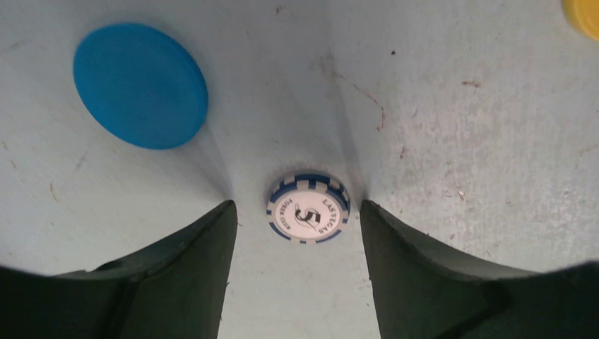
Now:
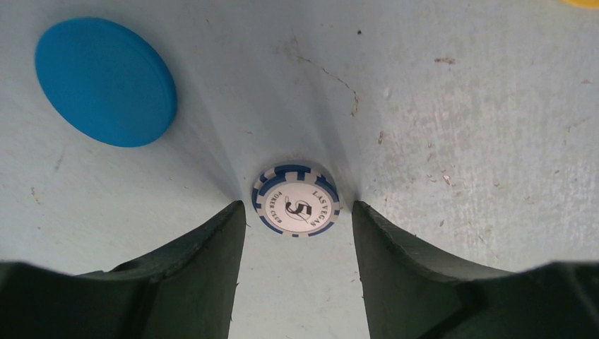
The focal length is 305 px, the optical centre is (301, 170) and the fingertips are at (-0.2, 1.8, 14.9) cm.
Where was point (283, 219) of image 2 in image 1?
[291, 226]
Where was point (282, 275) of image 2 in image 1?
[290, 280]
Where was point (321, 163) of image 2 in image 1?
[340, 174]
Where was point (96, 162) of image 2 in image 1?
[119, 161]
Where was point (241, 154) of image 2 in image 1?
[265, 161]
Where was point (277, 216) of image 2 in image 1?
[286, 222]
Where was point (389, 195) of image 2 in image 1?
[405, 208]
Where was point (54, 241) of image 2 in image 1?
[66, 237]
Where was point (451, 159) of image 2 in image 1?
[468, 176]
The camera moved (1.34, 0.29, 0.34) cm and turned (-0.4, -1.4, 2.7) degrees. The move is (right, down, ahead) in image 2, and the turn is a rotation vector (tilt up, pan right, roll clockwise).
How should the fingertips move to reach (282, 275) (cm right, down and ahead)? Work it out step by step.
In image 1: (290, 280)
Lens distortion: small
With the camera's turn undone = (290, 280) rotated by (0.4, 1.4, -2.7) degrees = (303, 278)
Shift in x = 303 − 282 = 21 px
Pixels from centre = 303 − 301 = 2 px
Depth = (focal length × move right − pixels from centre × move ahead) ÷ shift = (305 × 1.34 − 2 × 0.34) ÷ 21 = (408.7 − 0.68) ÷ 21 = 408.02 ÷ 21 = 19.4 cm
Right of the camera = (x − centre x) × depth ÷ focal length = (282 − 301) × 19.4 ÷ 305 = -1.2 cm
Down from the camera = (y − centre y) × depth ÷ focal length = (275 − 170) × 19.4 ÷ 305 = 6.7 cm
From the fingertips = (right, down, depth) − fingertips = (-1.2, 6.7, 19.4) − (-0.2, 1.8, 14.9) = (-1.0, 4.9, 4.5) cm
Between the fingers? no
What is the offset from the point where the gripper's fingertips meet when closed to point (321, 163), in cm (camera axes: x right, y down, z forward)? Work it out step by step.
In image 1: (340, 174)
Lens distortion: small
With the camera's turn undone = (340, 174) rotated by (0.4, 1.4, -2.7) degrees = (348, 170)
Shift in x = 348 − 321 = 27 px
Pixels from centre = 348 − 301 = 47 px
Depth = (focal length × move right − pixels from centre × move ahead) ÷ shift = (305 × 1.34 − 47 × 0.34) ÷ 27 = (408.7 − 15.98) ÷ 27 = 392.72 ÷ 27 = 14.5 cm
Right of the camera = (x − centre x) × depth ÷ focal length = (321 − 301) × 14.5 ÷ 305 = 1.0 cm
Down from the camera = (y − centre y) × depth ÷ focal length = (163 − 170) × 14.5 ÷ 305 = -0.3 cm
From the fingertips = (right, down, depth) − fingertips = (1.0, -0.3, 14.5) − (-0.2, 1.8, 14.9) = (1.2, -2.1, -0.4) cm
Between the fingers? maybe
